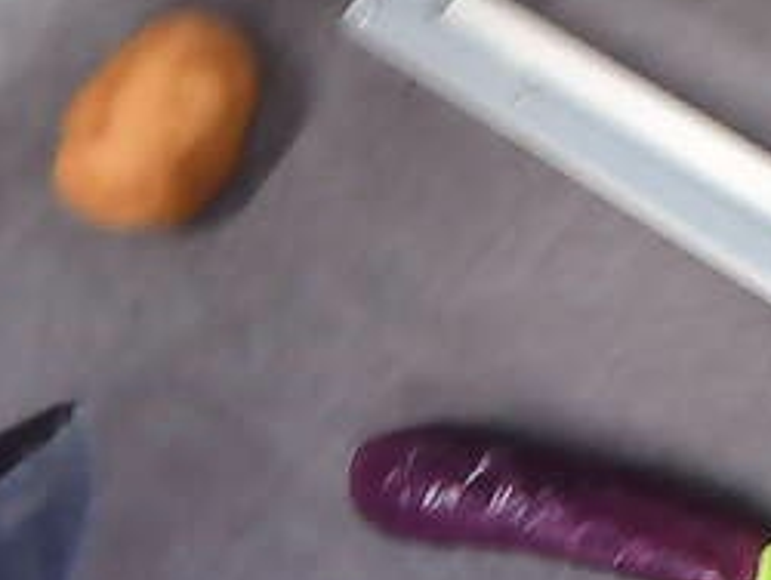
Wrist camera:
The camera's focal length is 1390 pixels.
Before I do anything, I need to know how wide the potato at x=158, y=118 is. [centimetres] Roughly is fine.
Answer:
About 7 cm across.
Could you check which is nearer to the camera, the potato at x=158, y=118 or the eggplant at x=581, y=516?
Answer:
the eggplant
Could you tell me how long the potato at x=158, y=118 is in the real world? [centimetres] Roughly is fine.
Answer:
10 cm or so.
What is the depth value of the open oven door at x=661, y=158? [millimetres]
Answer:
The depth is 488 mm.
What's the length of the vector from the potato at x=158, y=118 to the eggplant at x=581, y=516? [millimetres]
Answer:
Looks like 228 mm.
